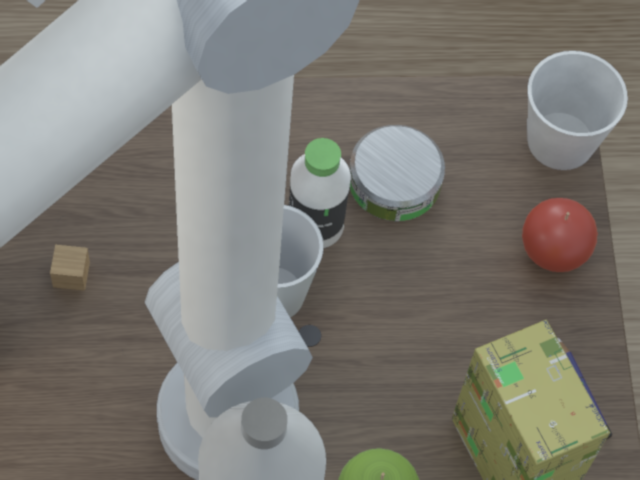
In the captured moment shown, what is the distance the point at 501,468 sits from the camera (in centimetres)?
132.1

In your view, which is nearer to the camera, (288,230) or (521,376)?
(521,376)

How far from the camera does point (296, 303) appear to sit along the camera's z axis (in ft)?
4.631

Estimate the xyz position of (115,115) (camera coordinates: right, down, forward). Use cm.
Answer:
(-10.0, -6.1, 80.5)

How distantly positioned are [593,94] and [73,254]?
493mm

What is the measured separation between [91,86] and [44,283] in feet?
2.203

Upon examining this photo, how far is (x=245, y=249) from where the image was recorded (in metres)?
1.038

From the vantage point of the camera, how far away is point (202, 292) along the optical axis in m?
1.100

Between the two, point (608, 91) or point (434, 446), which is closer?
point (434, 446)

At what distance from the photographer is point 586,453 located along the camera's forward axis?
127.1 cm

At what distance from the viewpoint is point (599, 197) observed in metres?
1.513

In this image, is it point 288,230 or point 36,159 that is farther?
point 288,230

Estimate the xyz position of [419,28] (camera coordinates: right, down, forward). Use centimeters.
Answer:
(15.8, -33.6, 262.3)

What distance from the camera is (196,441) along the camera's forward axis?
1349 mm

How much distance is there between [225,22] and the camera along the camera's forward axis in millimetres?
775

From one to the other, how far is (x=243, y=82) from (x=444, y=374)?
0.643 metres

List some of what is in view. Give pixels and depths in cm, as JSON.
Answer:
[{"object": "cube", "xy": [70, 267], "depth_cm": 142.3}, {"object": "cup", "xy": [572, 106], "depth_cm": 153.7}]

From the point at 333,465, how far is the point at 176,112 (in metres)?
0.532
